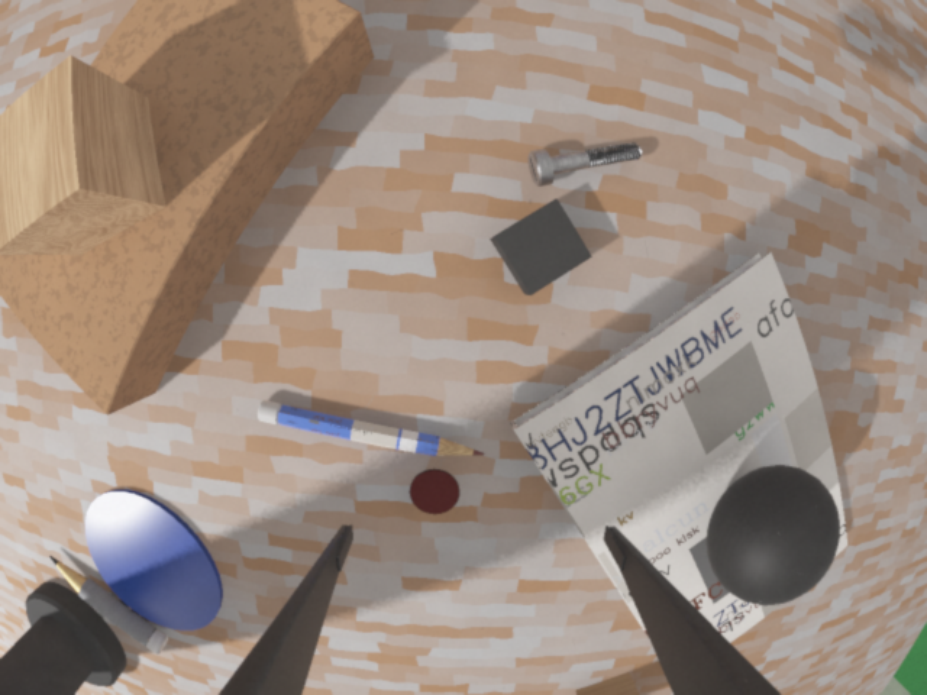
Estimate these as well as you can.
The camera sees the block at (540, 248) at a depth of 17.1 cm.
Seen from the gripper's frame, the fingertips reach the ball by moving 11.7 cm to the right, 1.0 cm down and 0.6 cm back.
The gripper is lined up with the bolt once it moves 4.2 cm to the right and 13.4 cm up.
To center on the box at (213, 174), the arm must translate left.
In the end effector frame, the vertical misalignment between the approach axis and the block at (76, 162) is 12.2 cm up.
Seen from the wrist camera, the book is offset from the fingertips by 9.7 cm to the right.
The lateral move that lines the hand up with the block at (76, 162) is 11.4 cm to the left.
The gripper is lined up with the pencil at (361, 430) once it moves 4.7 cm to the left and 2.3 cm up.
